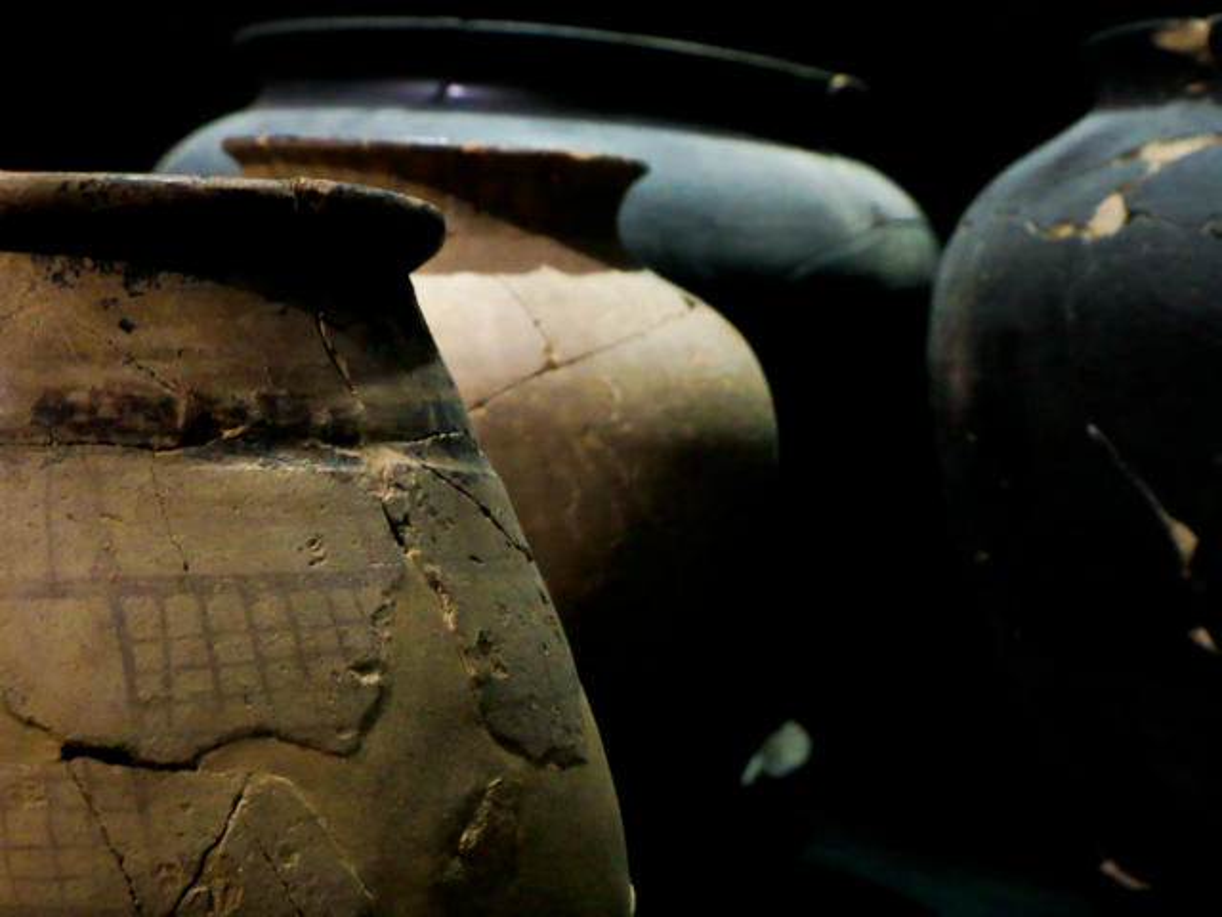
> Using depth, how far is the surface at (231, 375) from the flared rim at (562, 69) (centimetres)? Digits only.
59.9
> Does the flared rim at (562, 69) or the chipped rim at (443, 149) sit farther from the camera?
flared rim
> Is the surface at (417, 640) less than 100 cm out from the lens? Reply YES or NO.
YES
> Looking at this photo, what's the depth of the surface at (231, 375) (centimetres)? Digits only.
73.6
